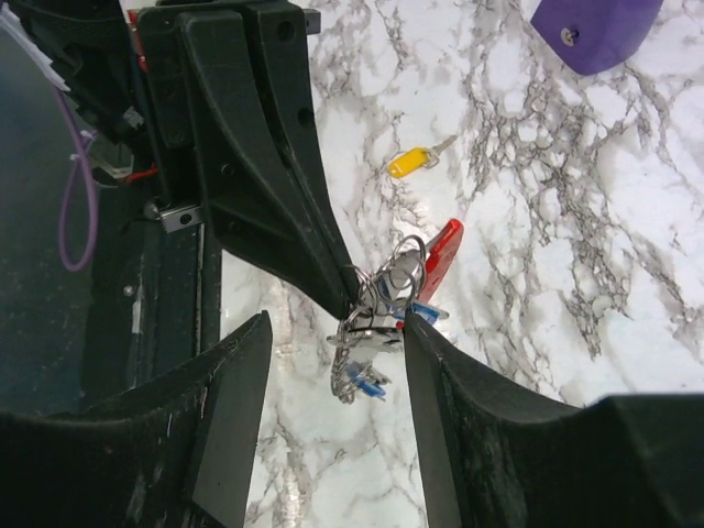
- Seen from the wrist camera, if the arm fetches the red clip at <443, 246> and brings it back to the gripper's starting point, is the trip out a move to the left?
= no
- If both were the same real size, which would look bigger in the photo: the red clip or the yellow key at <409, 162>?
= the red clip
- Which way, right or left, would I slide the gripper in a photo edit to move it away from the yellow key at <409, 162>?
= left
